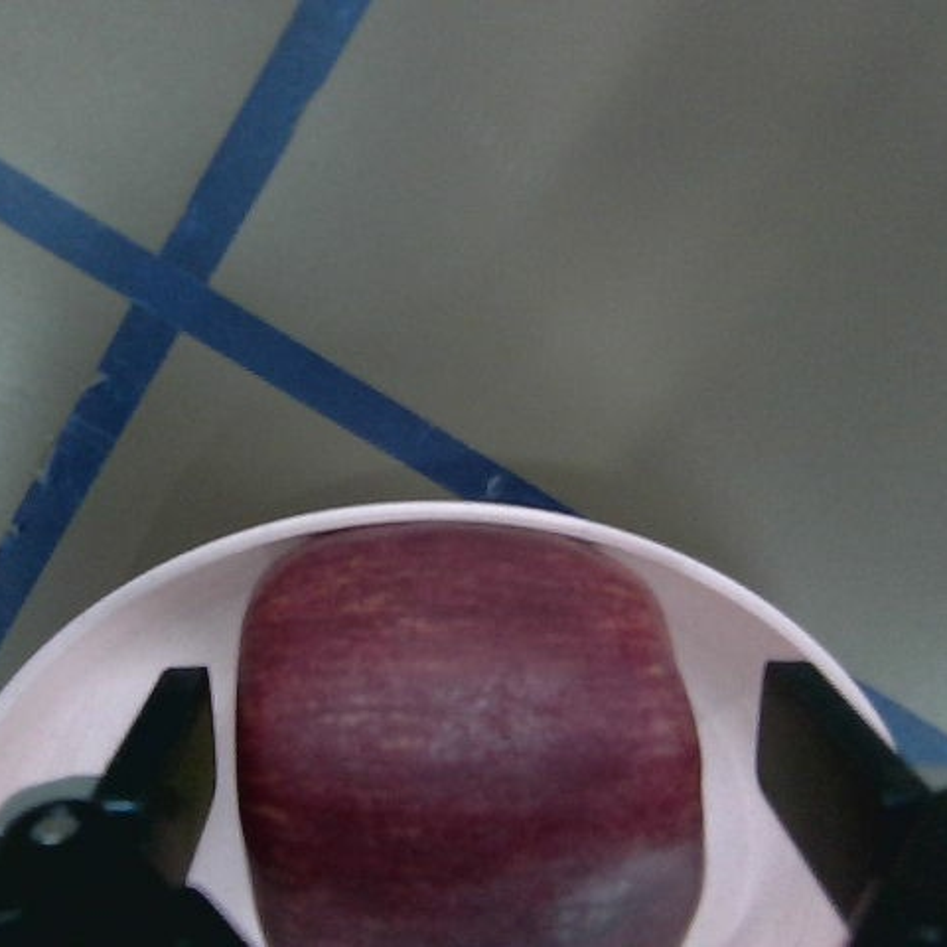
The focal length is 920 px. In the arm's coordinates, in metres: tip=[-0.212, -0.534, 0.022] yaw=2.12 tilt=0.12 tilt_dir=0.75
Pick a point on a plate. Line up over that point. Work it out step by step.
Plate: at (68, 693)
Spot straight below the gripper: (482, 694)
Error right in the image ≈ -0.076 m
Error up in the image ≈ -0.005 m
Image right, in the arm's axes = (cos(yaw), sin(yaw)) = (cos(2.12), sin(2.12)) = (-0.522, 0.853)
Image up, in the arm's axes = (-sin(yaw), cos(yaw)) = (-0.853, -0.522)
Move = error right × image right + error up × image up = -0.076 × (-0.522, 0.853) + (-0.005) × (-0.853, -0.522) = (0.044, -0.062) m
Target = tip + move = (-0.212, -0.534) + (0.044, -0.062) = (-0.168, -0.596) m
Length of the move = √(0.044² + (-0.062)²) = 0.076 m
Lined up before the move (within 0.02 m)? 0.076 ≥ 0.02, so no
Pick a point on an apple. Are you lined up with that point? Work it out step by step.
Apple: at (470, 742)
Spot straight below the gripper: (482, 694)
Error right in the image ≈ -0.004 m
Error up in the image ≈ 0.016 m (measured parallel to the ground, though from here the point appears below the landing spot)
Image right, in the arm's axes = (cos(yaw), sin(yaw)) = (cos(2.12), sin(2.12)) = (-0.522, 0.853)
Image up, in the arm's axes = (-sin(yaw), cos(yaw)) = (-0.853, -0.522)
Move = error right × image right + error up × image up = -0.004 × (-0.522, 0.853) + 0.016 × (-0.853, -0.522) = (-0.012, -0.012) m
Target = tip + move = (-0.212, -0.534) + (-0.012, -0.012) = (-0.224, -0.546) m
Length of the move = √((-0.012)² + (-0.012)²) = 0.017 m
Lined up (within 0.02 m)? 0.017 < 0.02, so yes
